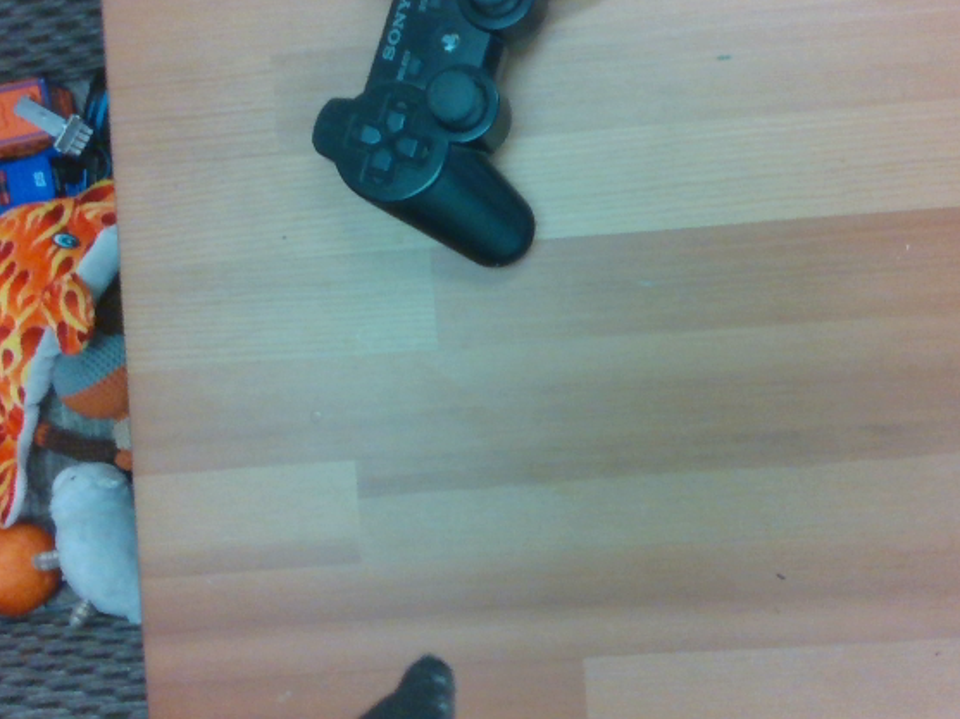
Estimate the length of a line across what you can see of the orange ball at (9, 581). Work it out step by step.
Real span ~ 5.9 cm
Opposite edges: (4, 530), (14, 616)
Span in the image = sqrt((14 - 4)**2 + (616 - 530)**2) = 87 px
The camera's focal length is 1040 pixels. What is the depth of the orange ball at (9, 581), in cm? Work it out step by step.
Depth = focal length * real span / span in the image = 1040 * 5.9 / 87 = 70.5 cm
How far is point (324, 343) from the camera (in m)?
0.374
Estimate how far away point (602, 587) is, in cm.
36.7
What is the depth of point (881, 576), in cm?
36.3
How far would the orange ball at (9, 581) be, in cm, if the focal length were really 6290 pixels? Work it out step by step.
Depth = focal length * real span / span in the image = 6290 * 5.9 / 87 = 426.6 cm
